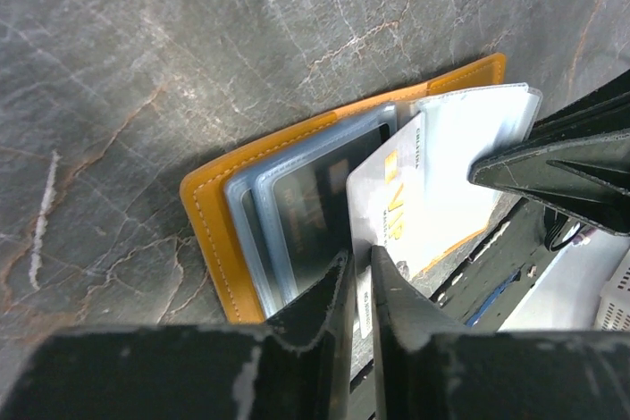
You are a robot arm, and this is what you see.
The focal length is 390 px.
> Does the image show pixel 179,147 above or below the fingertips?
Pixel 179,147 appears above the fingertips in the image.
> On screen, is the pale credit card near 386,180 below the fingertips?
No.
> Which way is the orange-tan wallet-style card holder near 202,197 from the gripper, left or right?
With respect to the fingers, the orange-tan wallet-style card holder near 202,197 is located on the left.
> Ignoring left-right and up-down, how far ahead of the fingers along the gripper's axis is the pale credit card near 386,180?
In the gripper's forward direction, the gap from the tips to the pale credit card near 386,180 measures 1.9 cm.
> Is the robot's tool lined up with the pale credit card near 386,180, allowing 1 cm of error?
No
